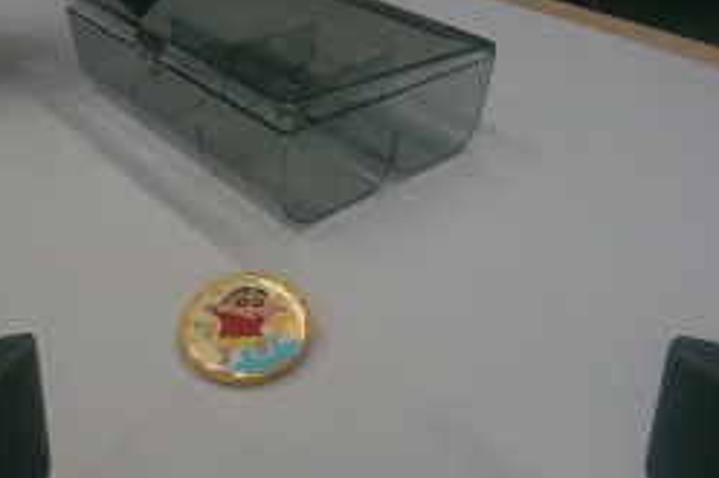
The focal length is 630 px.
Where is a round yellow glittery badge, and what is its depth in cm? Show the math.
Pixel: (247, 314)
Opposite edges: (181, 328), (308, 328)
Size in the image = 308 - 181 = 127 px
True size ~ 4.2 cm
Distance from the camera = focal length * true size / size in the image = 630 * 4.2 / 127 = 20.8 cm
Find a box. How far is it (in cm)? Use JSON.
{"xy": [308, 108], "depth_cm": 22.6}
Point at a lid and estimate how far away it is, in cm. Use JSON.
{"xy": [300, 47], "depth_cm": 36.1}
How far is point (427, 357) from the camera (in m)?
0.206
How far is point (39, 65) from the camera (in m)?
0.387
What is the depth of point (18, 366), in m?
0.078
